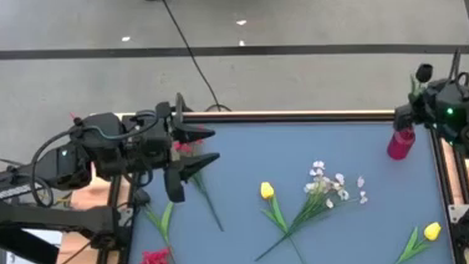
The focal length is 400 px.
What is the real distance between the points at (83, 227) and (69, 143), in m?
0.275
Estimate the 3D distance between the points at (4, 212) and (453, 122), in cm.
88.6
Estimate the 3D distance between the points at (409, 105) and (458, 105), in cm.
13.9
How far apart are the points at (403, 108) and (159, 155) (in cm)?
50.3
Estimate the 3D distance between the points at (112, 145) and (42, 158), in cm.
15.2
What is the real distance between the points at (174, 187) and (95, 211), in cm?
35.1
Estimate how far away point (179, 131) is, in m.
0.726
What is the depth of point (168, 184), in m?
0.657
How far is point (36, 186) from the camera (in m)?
0.683
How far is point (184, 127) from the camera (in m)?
0.727
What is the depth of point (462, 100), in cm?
72.4
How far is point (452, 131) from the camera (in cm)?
78.8
